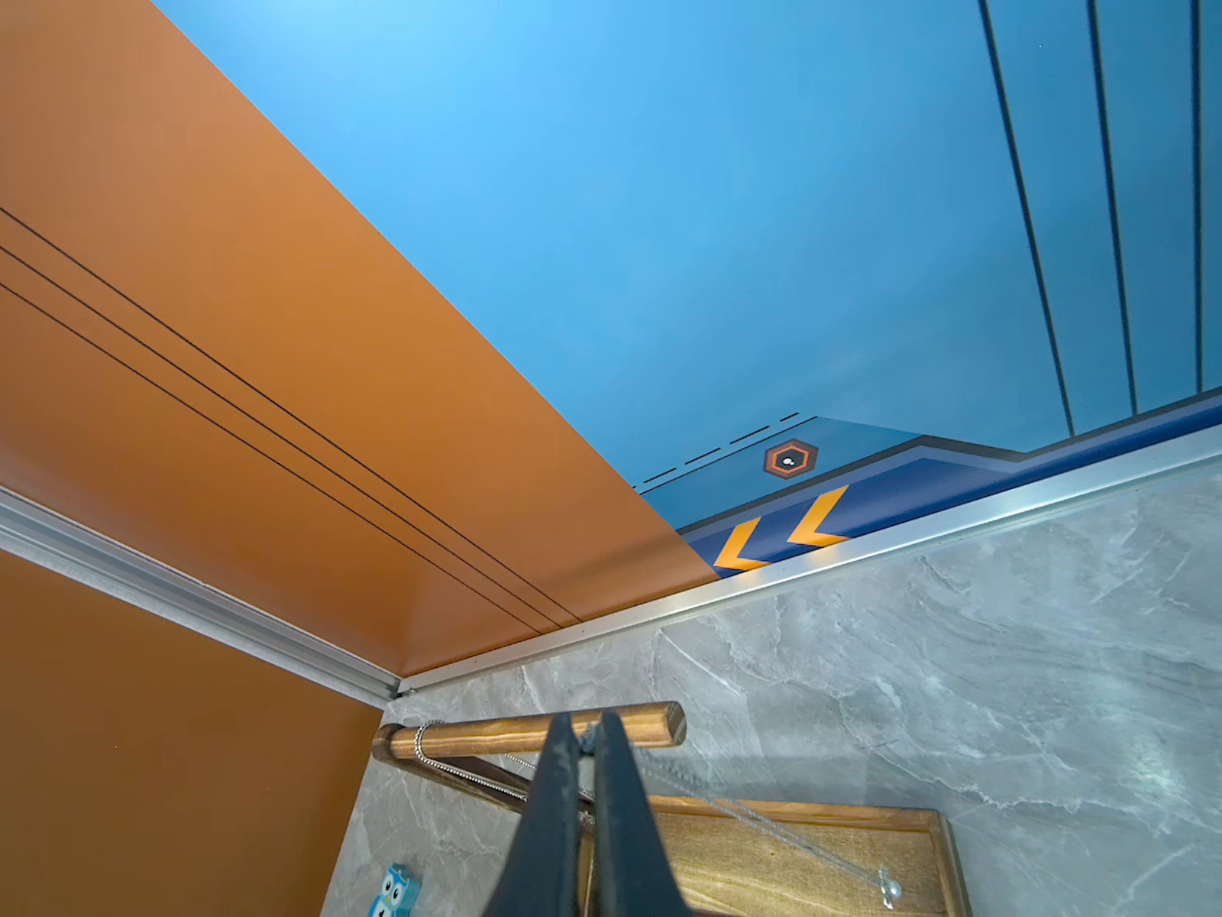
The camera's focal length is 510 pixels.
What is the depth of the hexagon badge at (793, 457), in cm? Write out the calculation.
Physical size ≈ 4.5 cm
Edge pixels: (765, 467), (817, 450)
Apparent size = √((817 - 765)² + (467 - 450)²) = 55 px
Distance from the camera = focal length · physical size / apparent size = 510 · 4.5 / 55 = 41.7 cm
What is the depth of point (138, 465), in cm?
53.6
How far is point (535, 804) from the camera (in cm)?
7.2
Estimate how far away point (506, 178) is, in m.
0.310
